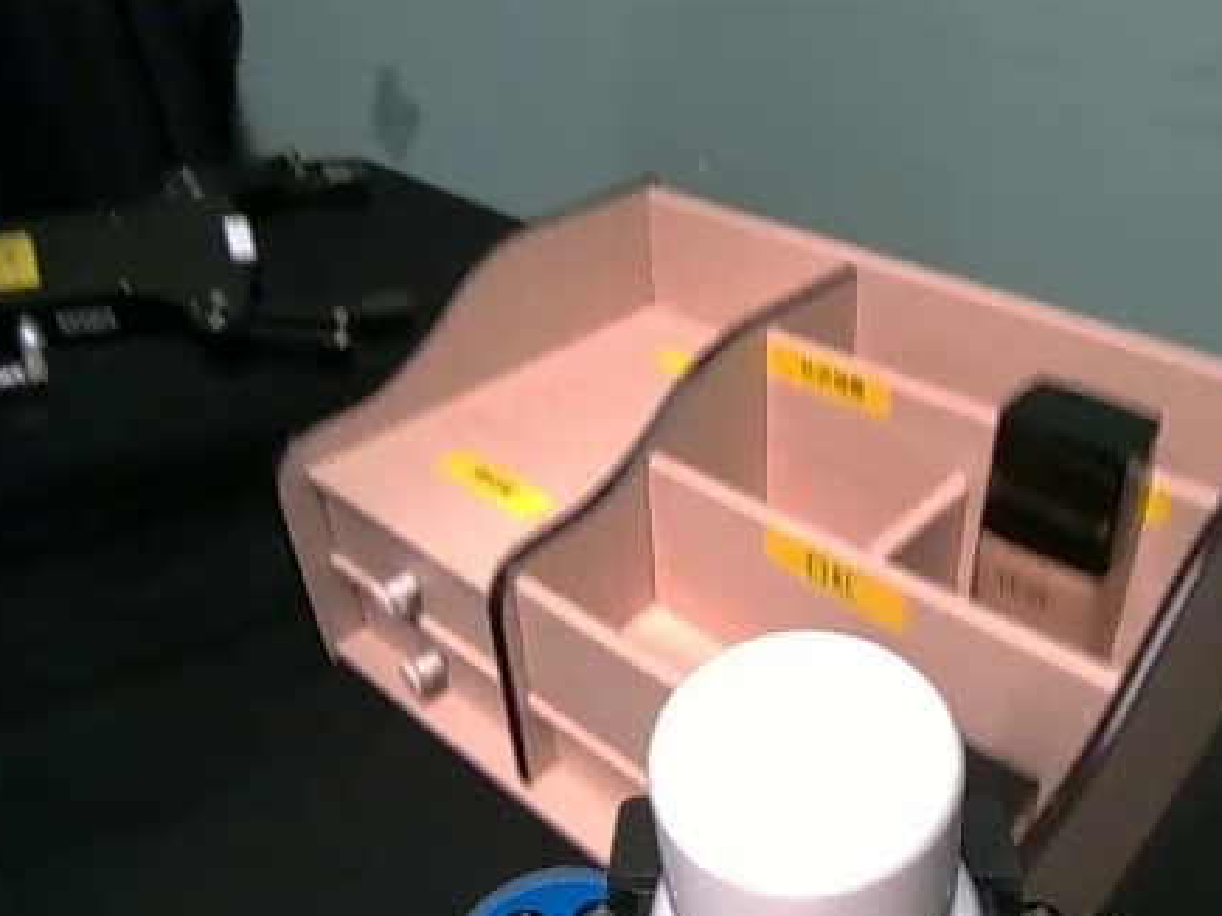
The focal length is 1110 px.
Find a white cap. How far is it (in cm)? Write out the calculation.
Pixel: (807, 765)
Opposite edges: (655, 816), (956, 816)
Size in pixels = 956 − 655 = 301 px
True size ≈ 3.2 cm
Depth = focal length × true size / size in pixels = 1110 × 3.2 / 301 = 11.8 cm
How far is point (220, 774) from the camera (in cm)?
37.6
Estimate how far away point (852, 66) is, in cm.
56.2
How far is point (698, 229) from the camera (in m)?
0.448
